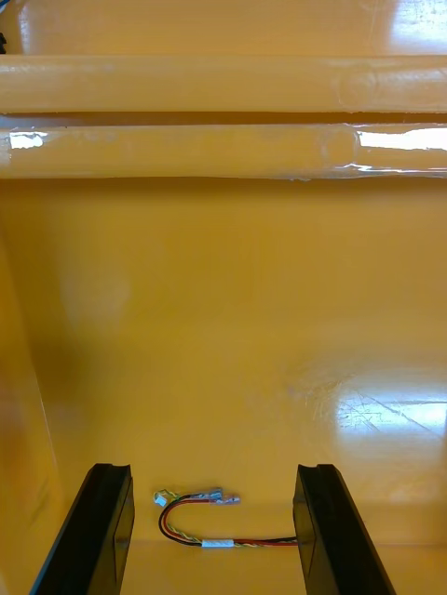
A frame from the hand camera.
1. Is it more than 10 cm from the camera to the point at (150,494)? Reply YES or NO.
YES
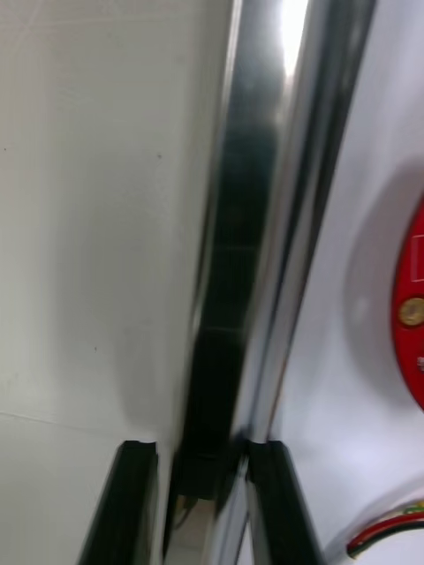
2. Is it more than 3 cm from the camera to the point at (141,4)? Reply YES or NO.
YES
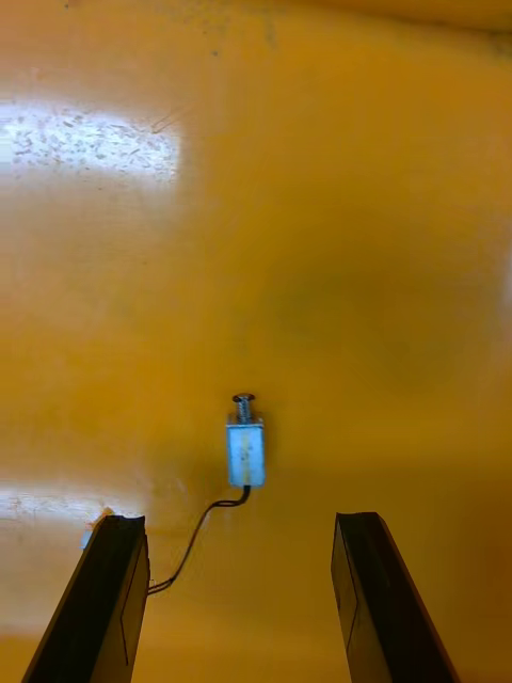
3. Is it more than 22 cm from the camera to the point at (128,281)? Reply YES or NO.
NO
